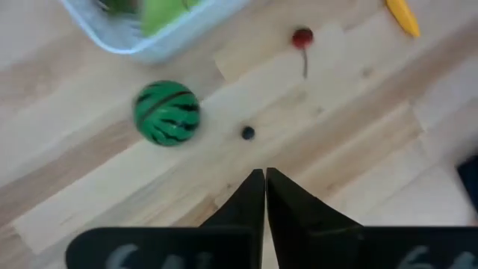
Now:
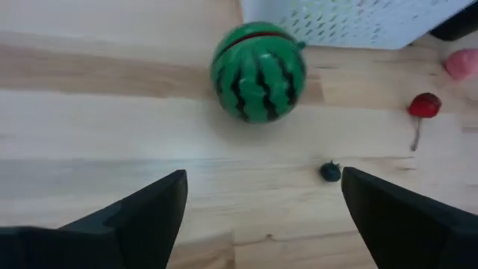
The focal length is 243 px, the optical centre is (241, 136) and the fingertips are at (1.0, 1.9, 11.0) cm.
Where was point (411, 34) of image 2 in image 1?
out of view
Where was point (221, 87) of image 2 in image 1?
[154, 137]
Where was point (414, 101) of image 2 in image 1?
[294, 37]
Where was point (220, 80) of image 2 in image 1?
[152, 134]
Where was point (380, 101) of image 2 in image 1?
[268, 50]
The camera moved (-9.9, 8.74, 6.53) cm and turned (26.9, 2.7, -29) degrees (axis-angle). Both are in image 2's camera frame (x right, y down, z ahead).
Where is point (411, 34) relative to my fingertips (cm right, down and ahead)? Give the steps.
Match in image 1: out of view, so can't triangulate
Depth ≈ 22.1 cm
Right of the camera ≈ 15.7 cm
Down from the camera ≈ -9.4 cm
Offset = (right, down, depth) - fingertips = (15.7, -9.4, 22.1) - (1.0, 1.9, 11.0) = (14.7, -11.3, 11.1) cm
Would the fingertips close on that exact spot? no
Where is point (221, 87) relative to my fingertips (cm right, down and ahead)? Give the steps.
Match in image 1: (154, 137)
Lens distortion: small
With the camera's turn undone = (154, 137) rotated by (-26.9, -2.7, 29) degrees = (116, 203)
Parallax in y = 203 - 87 = 116 px
Pixels from centre = 203 - 136 = 67 px
Depth = (focal length × move down - pixels from centre × move ahead) / parallax = (243 × 8.74 - 67 × 6.53) / 116 = (2123.82 - 437.51) / 116 = 1686.31 / 116 = 14.5 cm
Right of the camera = (x - centre x) × depth / focal length = (221 - 241) × 14.5 / 243 = -1.2 cm
Down from the camera = (y - centre y) × depth / focal length = (87 - 136) × 14.5 / 243 = -2.9 cm
Offset = (right, down, depth) - fingertips = (-1.2, -2.9, 14.5) - (1.0, 1.9, 11.0) = (-2.2, -4.8, 3.5) cm
Would the fingertips close on that exact spot? no
